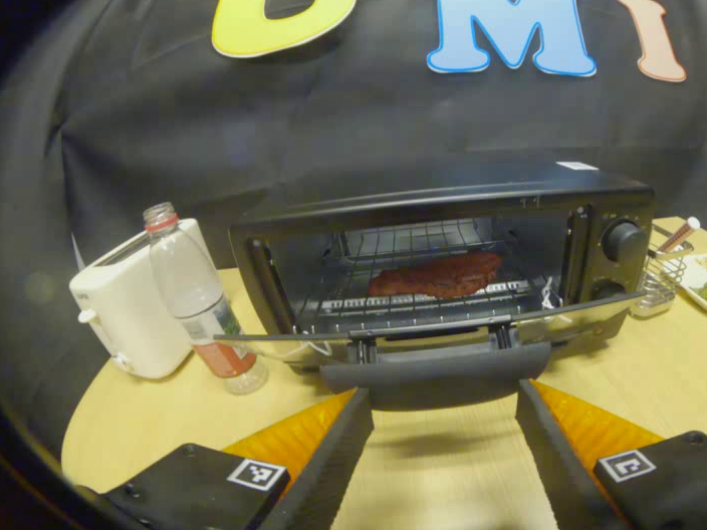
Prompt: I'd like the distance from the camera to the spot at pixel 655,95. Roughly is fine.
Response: It's 15 inches away.

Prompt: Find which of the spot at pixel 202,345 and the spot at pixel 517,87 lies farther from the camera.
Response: I think the spot at pixel 517,87.

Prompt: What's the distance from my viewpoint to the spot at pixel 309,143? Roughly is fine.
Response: 22 inches from the camera.

